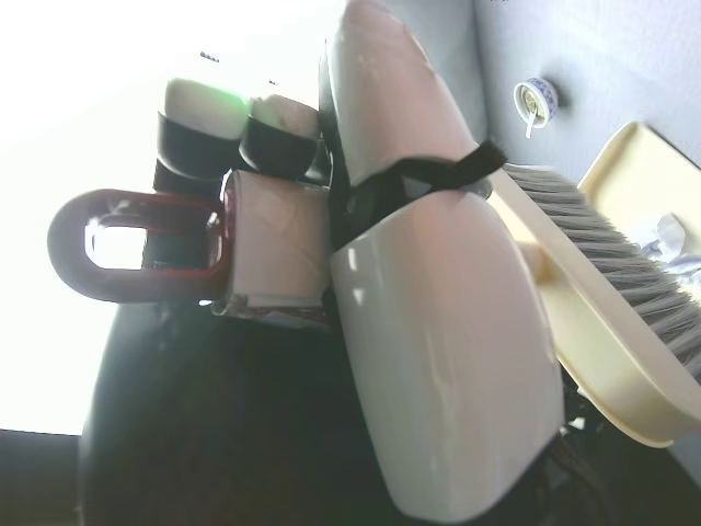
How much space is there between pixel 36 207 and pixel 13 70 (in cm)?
13.3

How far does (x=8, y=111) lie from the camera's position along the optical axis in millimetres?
315

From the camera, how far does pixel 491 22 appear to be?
354 mm

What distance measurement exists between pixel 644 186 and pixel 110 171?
0.507 meters

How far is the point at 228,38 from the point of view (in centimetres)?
34.5

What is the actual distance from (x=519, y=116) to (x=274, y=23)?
27.9 cm

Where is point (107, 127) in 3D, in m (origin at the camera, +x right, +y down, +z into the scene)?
(-0.253, -0.161, 0.355)

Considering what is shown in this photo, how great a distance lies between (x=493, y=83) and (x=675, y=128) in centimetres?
24.3

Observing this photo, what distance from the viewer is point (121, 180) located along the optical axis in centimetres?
39.0

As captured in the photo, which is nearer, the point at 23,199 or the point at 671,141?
the point at 671,141

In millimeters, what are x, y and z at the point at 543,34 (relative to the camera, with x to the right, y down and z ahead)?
(150, -210, 293)

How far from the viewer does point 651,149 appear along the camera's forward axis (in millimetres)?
261

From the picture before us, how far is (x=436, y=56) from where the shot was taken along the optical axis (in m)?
0.422

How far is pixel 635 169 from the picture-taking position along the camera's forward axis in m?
0.286

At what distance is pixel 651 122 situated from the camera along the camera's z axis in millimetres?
247

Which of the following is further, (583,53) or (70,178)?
(70,178)

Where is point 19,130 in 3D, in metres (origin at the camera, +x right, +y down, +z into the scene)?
(-0.321, -0.148, 0.328)

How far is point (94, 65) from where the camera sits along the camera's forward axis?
31.9 centimetres

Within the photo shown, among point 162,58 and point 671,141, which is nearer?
point 671,141

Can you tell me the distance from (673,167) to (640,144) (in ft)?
0.102

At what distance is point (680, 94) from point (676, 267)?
16.1cm
